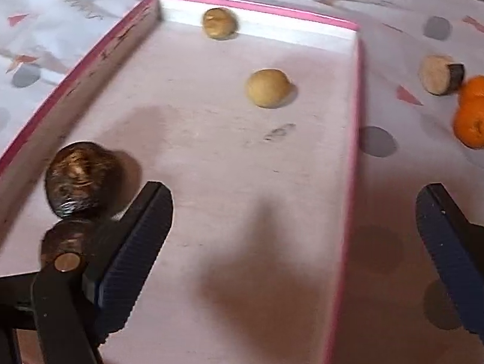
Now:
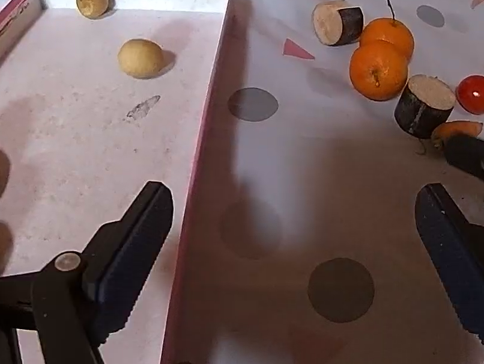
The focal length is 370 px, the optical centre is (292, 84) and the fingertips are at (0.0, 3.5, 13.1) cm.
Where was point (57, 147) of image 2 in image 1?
[195, 159]
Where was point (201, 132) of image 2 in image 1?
[349, 164]
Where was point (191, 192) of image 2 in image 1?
[347, 214]
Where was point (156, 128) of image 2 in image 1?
[294, 153]
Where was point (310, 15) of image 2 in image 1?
[417, 64]
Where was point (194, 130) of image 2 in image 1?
[332, 160]
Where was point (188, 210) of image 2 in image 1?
[343, 229]
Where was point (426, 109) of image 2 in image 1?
out of view
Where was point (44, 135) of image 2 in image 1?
[178, 146]
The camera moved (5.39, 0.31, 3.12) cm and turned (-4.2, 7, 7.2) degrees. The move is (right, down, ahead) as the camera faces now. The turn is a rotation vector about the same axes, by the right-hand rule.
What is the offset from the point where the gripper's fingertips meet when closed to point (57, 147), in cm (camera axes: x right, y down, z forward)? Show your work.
Match in image 1: (195, 159)
Lens distortion: too large to triangulate
Depth ≈ 17.6 cm
Right of the camera ≈ -13.2 cm
Down from the camera ≈ 3.5 cm
Offset = (right, down, depth) - fingertips = (-13.2, 3.5, 17.6) - (0.0, 3.5, 13.1) = (-13.2, 0.0, 4.5) cm
Between the fingers? no
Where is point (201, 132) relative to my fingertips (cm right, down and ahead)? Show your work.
Match in image 1: (349, 164)
Lens distortion: small
With the camera's turn undone = (349, 164) rotated by (4.2, -7, -7.2) degrees = (311, 130)
Disparity in x = 311 - 201 = 110 px
Pixels from centre = 311 - 292 = 19 px
Depth = (focal length · move right - pixels from centre · move ahead) / disparity = (370 · 5.39 - 19 · 3.12) / 110 = (1994.3 - 59.28) / 110 = 1935.02 / 110 = 17.6 cm
Right of the camera = (x - centre x) · depth / focal length = (201 - 292) · 17.6 / 370 = -4.3 cm
Down from the camera = (y - centre y) · depth / focal length = (132 - 84) · 17.6 / 370 = 2.3 cm
Offset = (right, down, depth) - fingertips = (-4.3, 2.3, 17.6) - (0.0, 3.5, 13.1) = (-4.3, -1.2, 4.5) cm
Between the fingers? no
